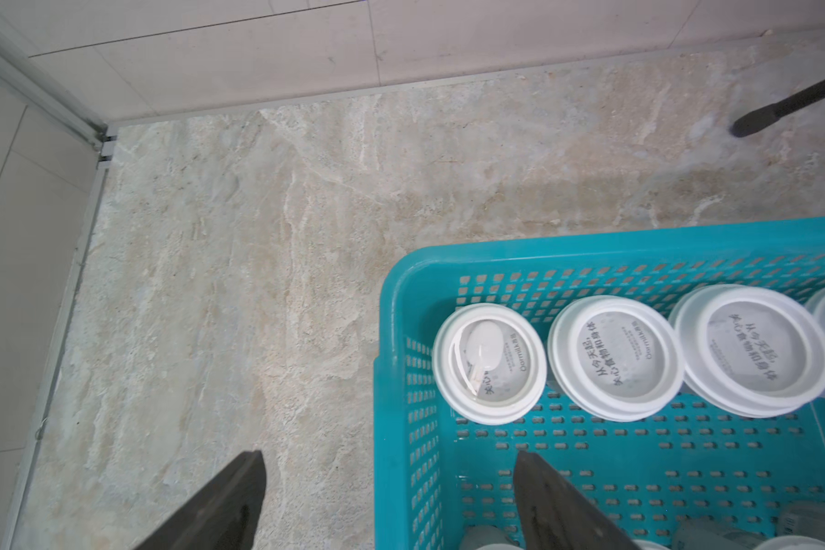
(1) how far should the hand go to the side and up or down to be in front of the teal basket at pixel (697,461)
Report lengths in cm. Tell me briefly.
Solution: Correction is 22.5 cm right and 12.0 cm down.
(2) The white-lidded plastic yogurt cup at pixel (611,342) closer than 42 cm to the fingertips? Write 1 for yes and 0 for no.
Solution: 1
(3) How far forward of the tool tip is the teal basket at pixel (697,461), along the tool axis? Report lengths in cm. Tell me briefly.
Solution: The teal basket at pixel (697,461) is 8.4 cm ahead.
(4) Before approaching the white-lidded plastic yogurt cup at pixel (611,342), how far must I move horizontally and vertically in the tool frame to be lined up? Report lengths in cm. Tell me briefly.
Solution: Move the gripper 13.9 cm right and 2.9 cm down.
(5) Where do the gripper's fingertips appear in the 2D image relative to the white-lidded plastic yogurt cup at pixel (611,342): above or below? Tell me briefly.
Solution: The gripper's fingertips appear below the white-lidded plastic yogurt cup at pixel (611,342) in the 2D image.
